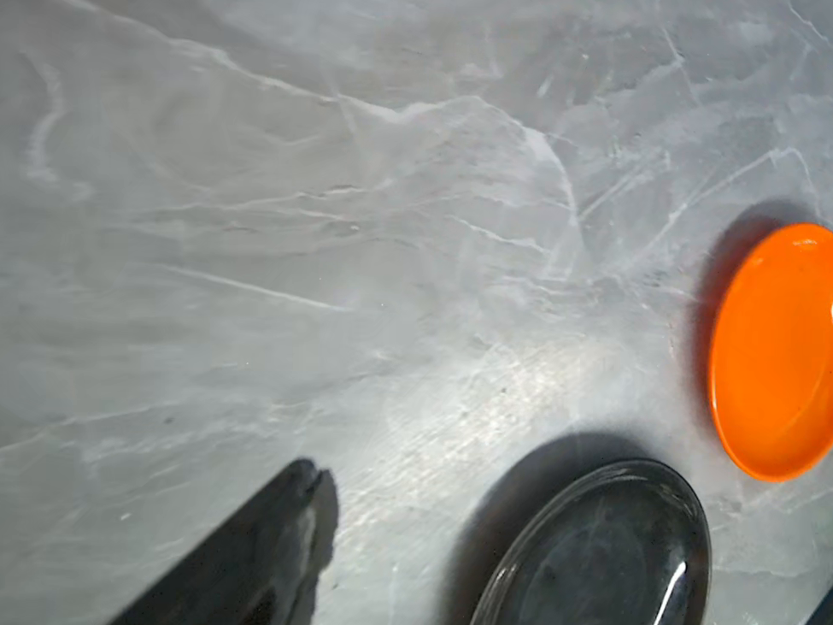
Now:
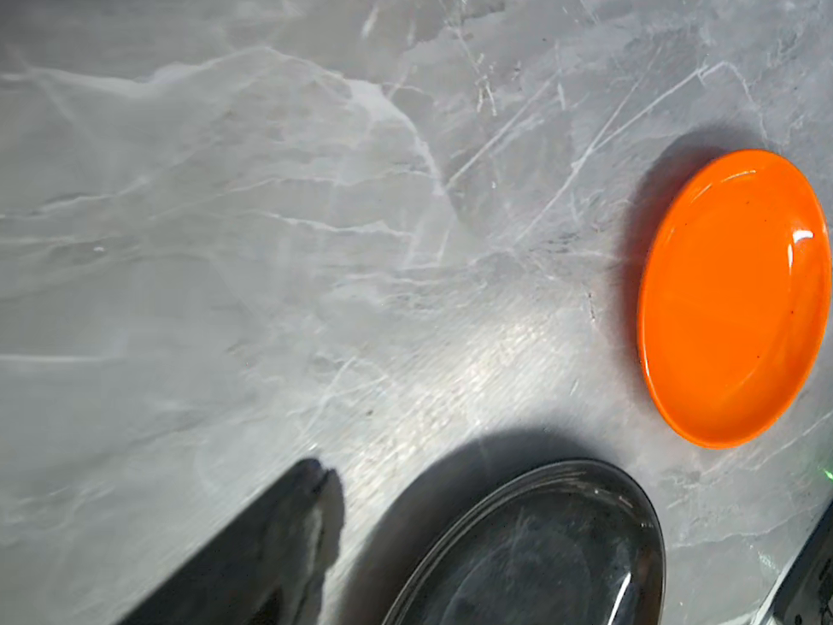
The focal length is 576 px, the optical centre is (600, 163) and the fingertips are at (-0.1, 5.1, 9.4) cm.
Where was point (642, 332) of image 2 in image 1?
[712, 364]
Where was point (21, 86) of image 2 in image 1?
[330, 105]
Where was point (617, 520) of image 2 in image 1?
[675, 526]
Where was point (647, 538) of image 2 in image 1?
[700, 544]
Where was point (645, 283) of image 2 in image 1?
[717, 322]
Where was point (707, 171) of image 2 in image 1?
[773, 237]
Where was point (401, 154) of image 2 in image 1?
[552, 188]
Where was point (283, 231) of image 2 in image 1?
[467, 234]
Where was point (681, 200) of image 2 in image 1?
[750, 258]
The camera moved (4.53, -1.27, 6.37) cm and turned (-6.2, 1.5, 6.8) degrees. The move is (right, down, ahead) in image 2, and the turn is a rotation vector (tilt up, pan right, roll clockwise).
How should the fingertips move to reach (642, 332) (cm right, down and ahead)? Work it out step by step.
Match in image 1: (712, 364)
Lens distortion: small
Without the rotation = (712, 364) rotated by (6.2, -1.5, -6.8) degrees = (712, 283)
Parallax in x = 712 − 642 = 70 px
Pixels from centre = 712 − 600 = 112 px
Depth = (focal length × move right − pixels from centre × move ahead) / parallax = (576 × 4.53 − 112 × 6.37) / 70 = (2609.28 − 713.44) / 70 = 1895.84 / 70 = 27.1 cm
Right of the camera ≈ 2.0 cm
Down from the camera ≈ 7.5 cm
Offset = (right, down, depth) − fingertips = (2.0, 7.5, 27.1) − (-0.1, 5.1, 9.4) = (2.1, 2.4, 17.7) cm
Is that point where the fingertips would close? no
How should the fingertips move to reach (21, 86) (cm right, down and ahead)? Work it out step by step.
Match in image 1: (330, 105)
Lens distortion: small
Without the rotation = (330, 105) rotated by (6.2, -1.5, -6.8) degrees = (299, 75)
Parallax in x = 299 − 21 = 278 px
Pixels from centre = 299 − 600 = -301 px
Depth = (focal length × move right − pixels from centre × move ahead) / parallax = (576 × 4.53 − (-301) × 6.37) / 278 = (2609.28 − (-1917.37)) / 278 = 4526.65 / 278 = 16.3 cm
Right of the camera ≈ -16.4 cm
Down from the camera ≈ -2.0 cm
Offset = (right, down, depth) − fingertips = (-16.4, -2.0, 16.3) − (-0.1, 5.1, 9.4) = (-16.3, -7.1, 6.9) cm
Is that point where the fingertips would close? no
